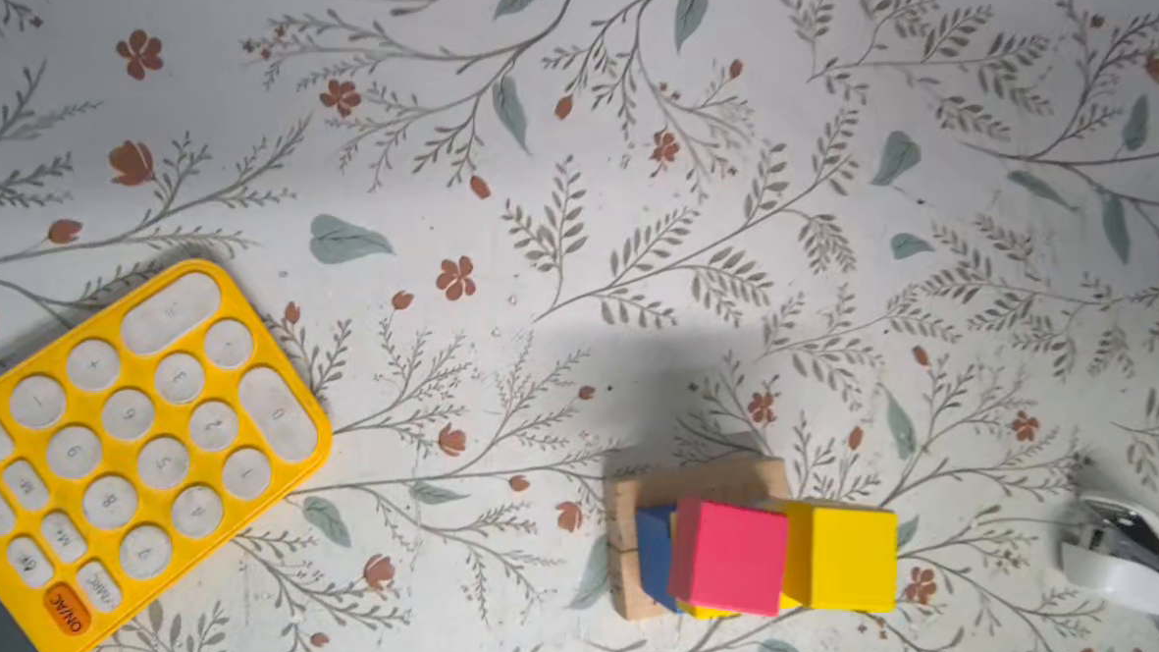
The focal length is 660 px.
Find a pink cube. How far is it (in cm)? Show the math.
Position in the image: (728, 540)
Edges: (673, 549), (785, 565)
Apparent size = √((785 − 673)² + (565 − 549)²) = 113 px
True size ≈ 3.4 cm
Distance = focal length × true size ÷ apparent size = 660 × 3.4 ÷ 113 = 19.9 cm
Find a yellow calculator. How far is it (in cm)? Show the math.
Position in the image: (22, 523)
Edges: (3, 375), (159, 592)
Apparent size = √((159 − 3)² + (592 − 375)²) = 267 px
True size ≈ 8.6 cm
Distance = focal length × true size ÷ apparent size = 660 × 8.6 ÷ 267 = 21.3 cm
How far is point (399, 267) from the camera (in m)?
0.263
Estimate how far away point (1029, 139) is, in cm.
33.0
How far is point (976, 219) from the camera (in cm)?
32.0
